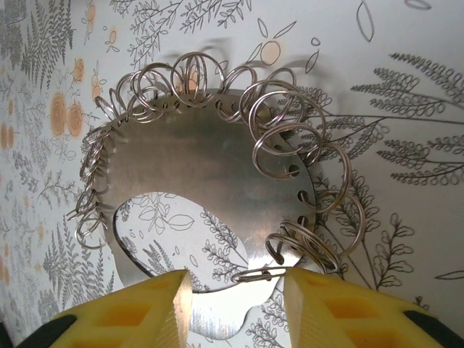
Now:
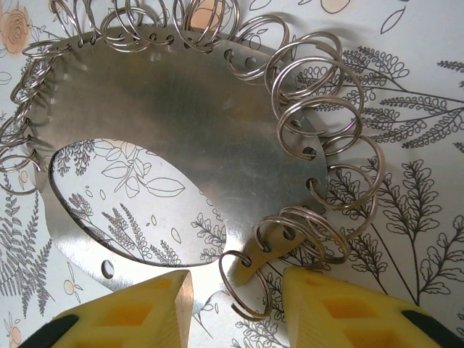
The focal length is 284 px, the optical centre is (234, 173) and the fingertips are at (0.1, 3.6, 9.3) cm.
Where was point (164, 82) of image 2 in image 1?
[179, 137]
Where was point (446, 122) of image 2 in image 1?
[367, 135]
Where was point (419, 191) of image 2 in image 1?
[359, 197]
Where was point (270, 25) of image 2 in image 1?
[243, 73]
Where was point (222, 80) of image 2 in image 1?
[217, 126]
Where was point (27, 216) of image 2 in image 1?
[95, 259]
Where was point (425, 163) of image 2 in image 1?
[358, 172]
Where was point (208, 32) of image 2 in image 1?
[198, 91]
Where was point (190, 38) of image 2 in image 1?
[190, 99]
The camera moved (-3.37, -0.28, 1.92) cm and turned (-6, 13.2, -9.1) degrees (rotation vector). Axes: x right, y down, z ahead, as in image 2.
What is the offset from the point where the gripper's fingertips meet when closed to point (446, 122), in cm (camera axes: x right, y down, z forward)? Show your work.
In image 1: (367, 135)
Lens distortion: small
Without the rotation = (367, 135) rotated by (6, -13.2, 9.1) degrees = (302, 124)
Disparity in x = 302 - 446 = -144 px
Pixels from centre = 302 - 234 = 68 px
Depth = (focal length * move right - pixels from centre * move ahead) / disparity = (284 * (-3.37) - 68 * 1.92) / (-144) = (-957.08 - 130.56) / (-144) = -1087.64 / (-144) = 7.6 cm
Right of the camera ~ 5.8 cm
Down from the camera ~ -1.4 cm
From the fingertips = (right, down, depth) - fingertips = (5.8, -1.4, 7.6) - (0.1, 3.6, 9.3) = (5.7, -5.0, -1.7) cm
Between the fingers? no
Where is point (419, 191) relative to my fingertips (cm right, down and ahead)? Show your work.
In image 1: (359, 197)
Lens distortion: small
Without the rotation = (359, 197) rotated by (6, -13.2, 9.1) degrees = (284, 180)
Disparity in x = 284 - 419 = -135 px
Pixels from centre = 284 - 234 = 50 px
Depth = (focal length * move right - pixels from centre * move ahead) / disparity = (284 * (-3.37) - 50 * 1.92) / (-135) = (-957.08 - 96) / (-135) = -1053.08 / (-135) = 7.8 cm
Right of the camera = (x - centre x) * depth / focal length = (419 - 234) * 7.8 / 284 = 5.1 cm
Down from the camera = (y - centre y) * depth / focal length = (191 - 173) * 7.8 / 284 = 0.5 cm
From the fingertips = (right, down, depth) - fingertips = (5.1, 0.5, 7.8) - (0.1, 3.6, 9.3) = (5.0, -3.1, -1.5) cm
Between the fingers? no
